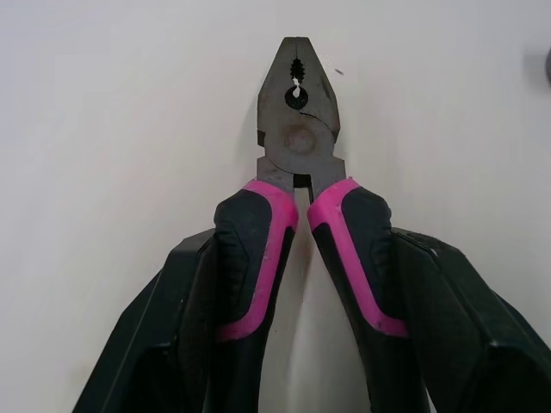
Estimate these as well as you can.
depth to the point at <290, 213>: 9.2 cm
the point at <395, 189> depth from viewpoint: 12.1 cm
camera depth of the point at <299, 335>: 10.5 cm
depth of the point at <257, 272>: 8.3 cm
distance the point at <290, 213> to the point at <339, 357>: 4.7 cm
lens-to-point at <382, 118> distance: 13.3 cm
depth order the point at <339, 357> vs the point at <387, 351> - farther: the point at <339, 357>
